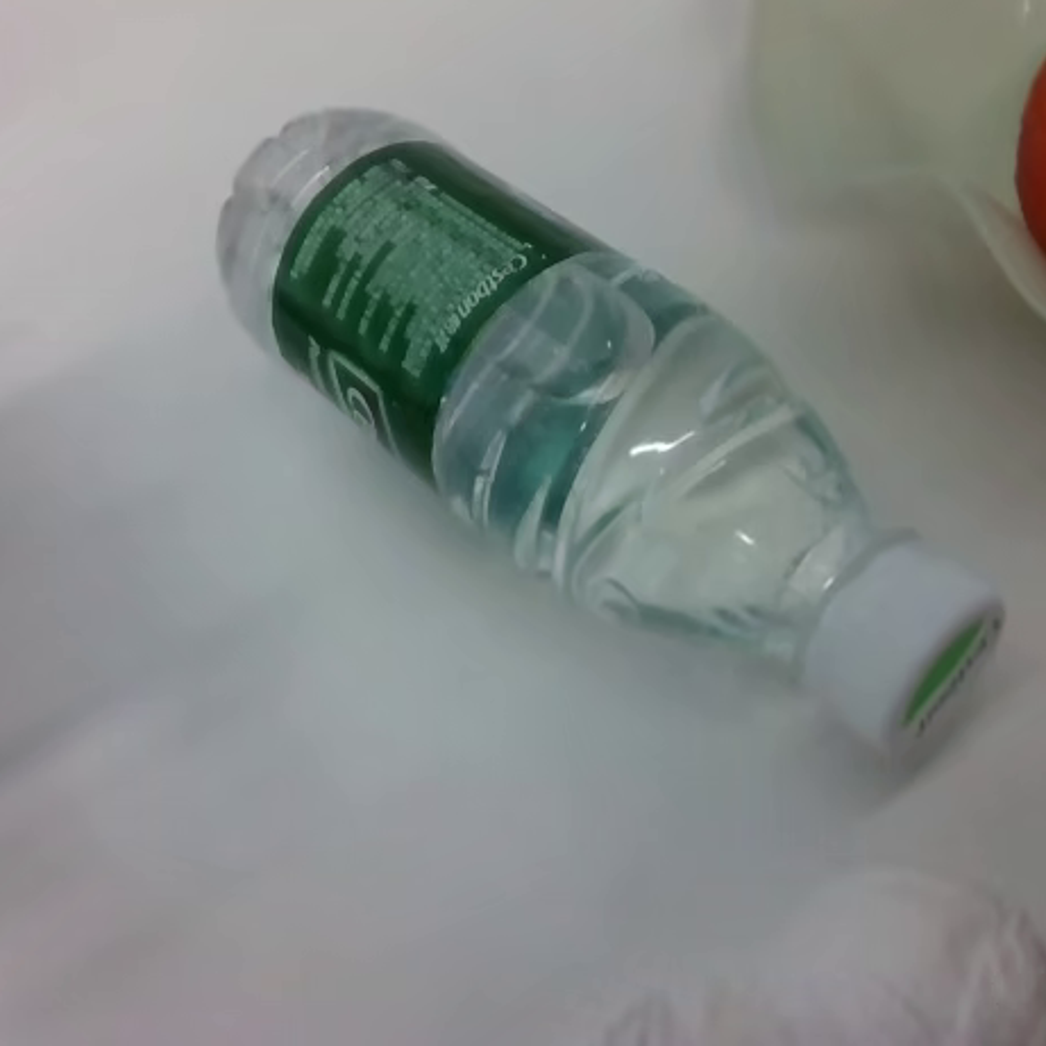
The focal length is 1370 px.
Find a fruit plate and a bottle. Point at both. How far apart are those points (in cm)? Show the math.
Fruit plate: at (897, 69), depth ~ 31.8 cm
Bottle: at (588, 416), depth ~ 23.5 cm
Difference in the image plane ~ 11.2 cm
Depth difference = 31.8 - 23.5 = 8.3 cm
Straight-line distance = sqrt(difference in the image plane**2 + depth difference**2) = sqrt(11.2**2 + 8.3**2) = 13.9 cm
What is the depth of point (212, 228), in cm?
36.5
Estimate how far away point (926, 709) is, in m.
0.217
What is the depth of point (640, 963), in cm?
23.6
